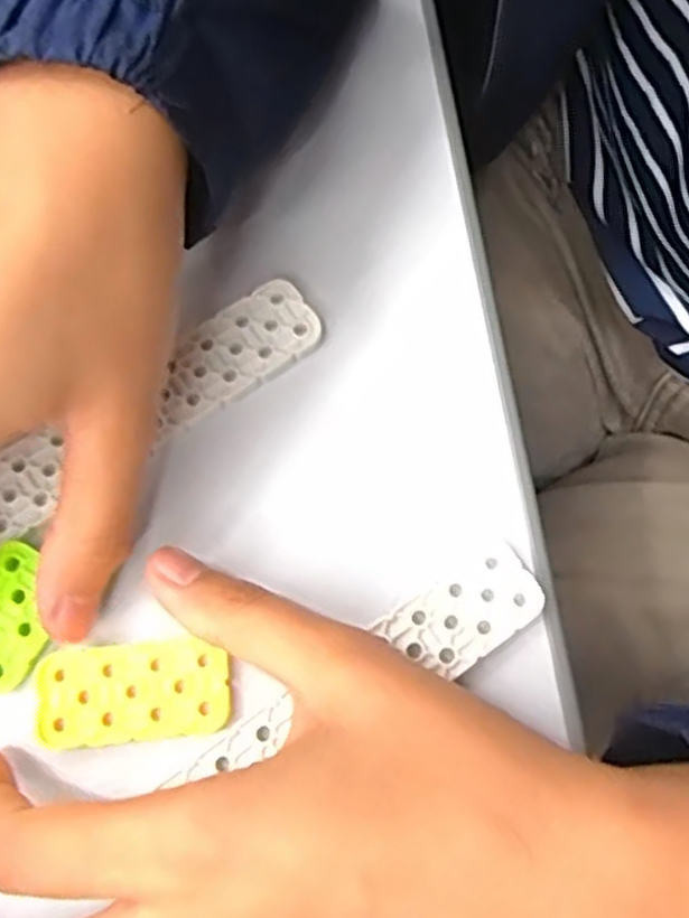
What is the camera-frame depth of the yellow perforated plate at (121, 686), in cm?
23.6
